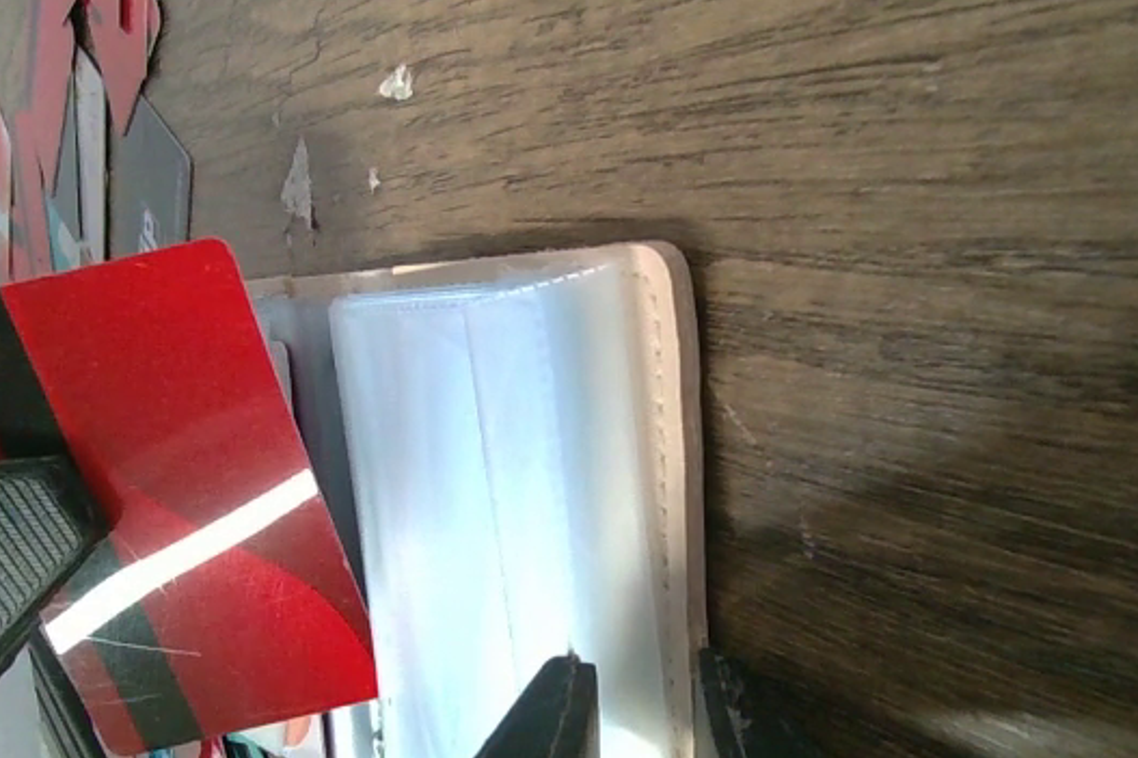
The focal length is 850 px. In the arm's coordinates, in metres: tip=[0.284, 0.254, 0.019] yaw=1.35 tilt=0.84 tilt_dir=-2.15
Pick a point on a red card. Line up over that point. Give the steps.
Red card: at (212, 620)
Where the gripper would land: (655, 703)
Gap right in the image ≈ -0.086 m
Gap up in the image ≈ -0.011 m, after correcting for the viewing angle (in raw pixels, the point is above the landing spot)
Image right, in the arm's axes = (cos(yaw), sin(yaw)) = (cos(1.35), sin(1.35)) = (0.219, 0.976)
Image up, in the arm's axes = (-sin(yaw), cos(yaw)) = (-0.976, 0.219)
Move = gap right × image right + gap up × image up = -0.086 × (0.219, 0.976) + (-0.011) × (-0.976, 0.219) = (-0.008, -0.086) m
Target = tip + move = (0.284, 0.254) + (-0.008, -0.086) = (0.276, 0.168) m
Length of the move = √((-0.008)² + (-0.086)²) = 0.086 m
Lined up before moving (within 0.02 m)? 0.086 ≥ 0.02, so no
